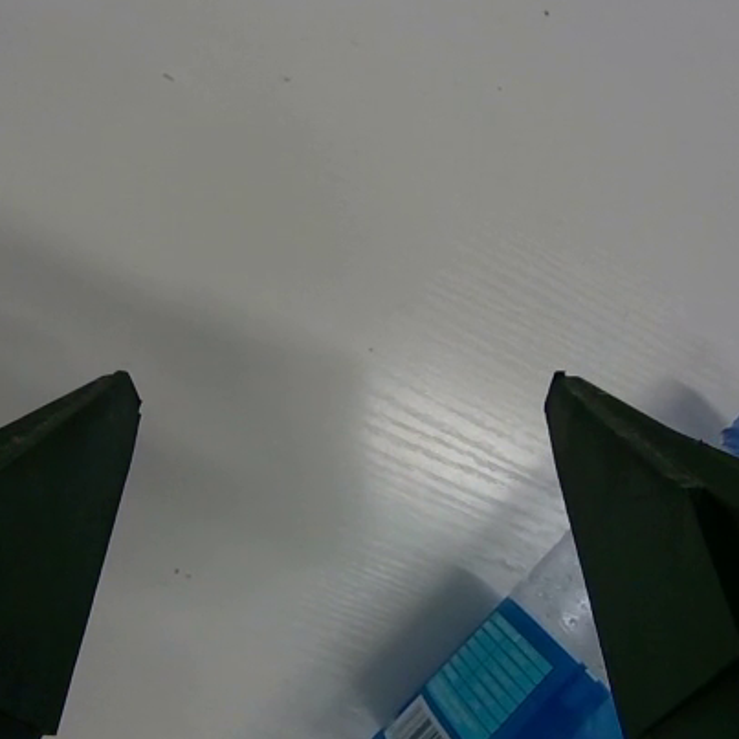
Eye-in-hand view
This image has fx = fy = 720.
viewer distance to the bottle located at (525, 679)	20.7 cm
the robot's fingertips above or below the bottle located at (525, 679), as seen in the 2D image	above
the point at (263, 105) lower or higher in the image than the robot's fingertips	higher
